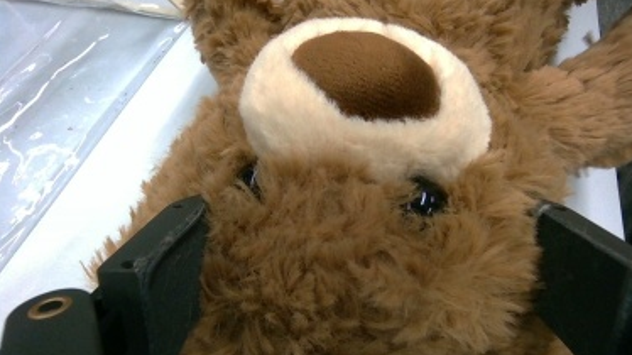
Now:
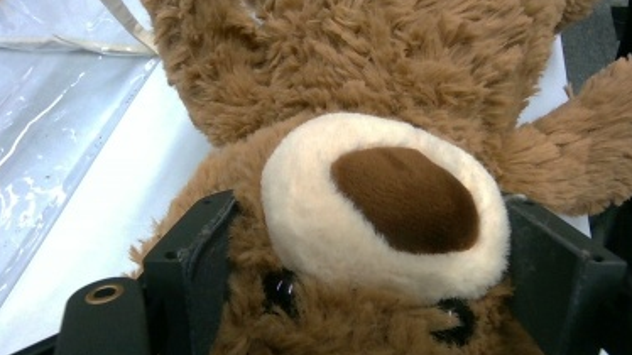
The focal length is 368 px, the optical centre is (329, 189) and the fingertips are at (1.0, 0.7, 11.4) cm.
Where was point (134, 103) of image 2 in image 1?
[161, 64]
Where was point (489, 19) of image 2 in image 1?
out of view
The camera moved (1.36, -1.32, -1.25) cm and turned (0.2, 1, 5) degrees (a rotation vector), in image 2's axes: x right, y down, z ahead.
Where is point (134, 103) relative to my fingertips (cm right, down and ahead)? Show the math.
Match in image 1: (161, 64)
Lens distortion: small
Without the rotation = (161, 64) rotated by (-0.2, -1, -5) degrees = (143, 80)
Disparity in y = 80 - 103 = -23 px
Pixels from centre = 80 - 189 = -109 px
Depth = (focal length * move down - pixels from centre * move ahead) / disparity = (368 * (-1.32) - (-109) * (-1.25)) / (-23) = (-485.76 - 136.25) / (-23) = -622.01 / (-23) = 27.0 cm
Right of the camera ~ -14.5 cm
Down from the camera ~ -6.3 cm
Offset = (right, down, depth) - fingertips = (-14.5, -6.3, 27.0) - (1.0, 0.7, 11.4) = (-15.5, -7.0, 15.6) cm
Between the fingers? no
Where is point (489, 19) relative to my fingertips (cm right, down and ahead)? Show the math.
Match in image 1: out of view, so can't triangulate
Estimated depth ~ 11.6 cm
Right of the camera = (x - centre x) * depth / focal length = (489 - 329) * 11.6 / 368 = 5.0 cm
Down from the camera = (y - centre y) * depth / focal length = (19 - 189) * 11.6 / 368 = -5.4 cm
Offset = (right, down, depth) - fingertips = (5.0, -5.4, 11.6) - (1.0, 0.7, 11.4) = (4.0, -6.1, 0.2) cm
Between the fingers? no
